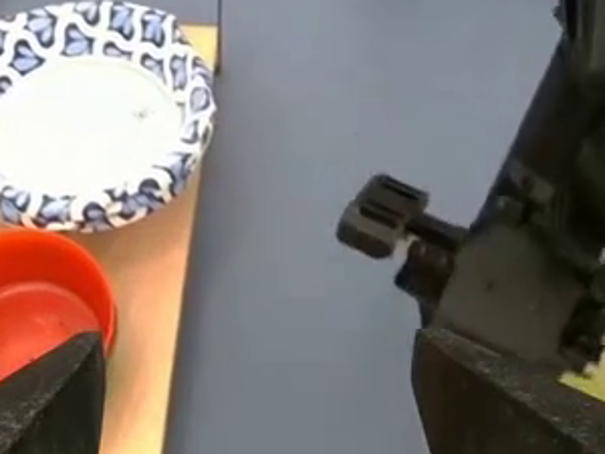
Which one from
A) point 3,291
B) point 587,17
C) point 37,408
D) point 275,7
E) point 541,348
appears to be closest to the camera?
point 37,408

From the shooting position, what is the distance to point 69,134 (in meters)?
0.460

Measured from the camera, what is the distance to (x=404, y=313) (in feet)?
1.573

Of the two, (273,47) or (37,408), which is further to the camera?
(273,47)

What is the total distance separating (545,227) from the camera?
0.943ft

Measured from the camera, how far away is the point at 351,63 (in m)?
0.638

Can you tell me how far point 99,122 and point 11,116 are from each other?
2.52 inches

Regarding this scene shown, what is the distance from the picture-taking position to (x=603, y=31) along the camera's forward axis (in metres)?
0.225

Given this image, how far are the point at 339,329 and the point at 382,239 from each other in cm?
14.6

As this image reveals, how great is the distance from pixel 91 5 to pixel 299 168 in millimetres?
208

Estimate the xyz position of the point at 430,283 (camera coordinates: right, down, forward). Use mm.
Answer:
(61, 28, 334)

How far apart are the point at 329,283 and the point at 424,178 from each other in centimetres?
13.5

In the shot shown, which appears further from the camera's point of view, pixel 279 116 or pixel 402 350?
pixel 279 116

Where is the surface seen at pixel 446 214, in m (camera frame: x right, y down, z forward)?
(0.111, -0.009, 0.541)

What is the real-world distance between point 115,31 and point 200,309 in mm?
218

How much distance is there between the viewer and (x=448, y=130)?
0.597m

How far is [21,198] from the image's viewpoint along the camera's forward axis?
1.243 ft

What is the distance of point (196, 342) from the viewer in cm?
44.8

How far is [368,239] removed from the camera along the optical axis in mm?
340

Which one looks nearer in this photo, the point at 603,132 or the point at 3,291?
the point at 603,132

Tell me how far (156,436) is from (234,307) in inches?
5.00

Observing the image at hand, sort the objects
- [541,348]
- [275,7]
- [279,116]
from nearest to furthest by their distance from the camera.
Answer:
[541,348], [279,116], [275,7]

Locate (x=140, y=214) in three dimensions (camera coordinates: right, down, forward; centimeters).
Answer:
(-10.3, -0.8, 40.4)
